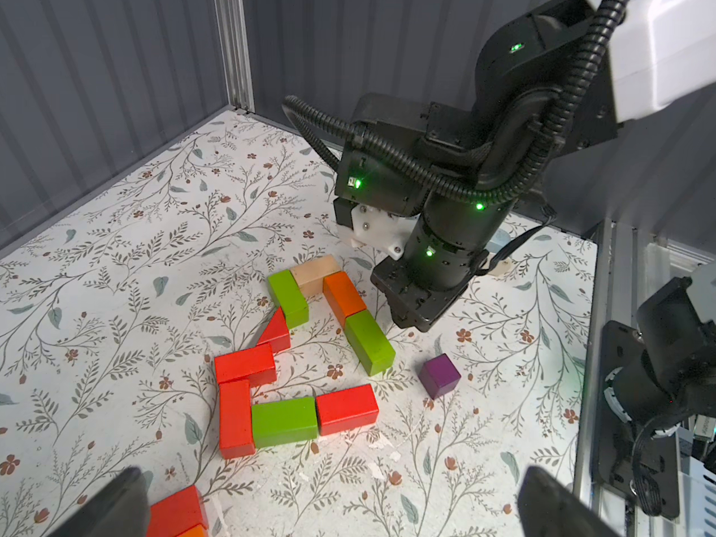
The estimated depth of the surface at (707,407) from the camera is 34 cm.
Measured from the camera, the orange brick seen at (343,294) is 46 cm away.
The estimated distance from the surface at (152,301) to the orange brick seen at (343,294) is 24 cm.
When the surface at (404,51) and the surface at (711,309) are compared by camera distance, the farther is the surface at (404,51).
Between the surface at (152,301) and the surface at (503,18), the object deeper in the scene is the surface at (503,18).
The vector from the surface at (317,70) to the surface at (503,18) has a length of 32 cm.
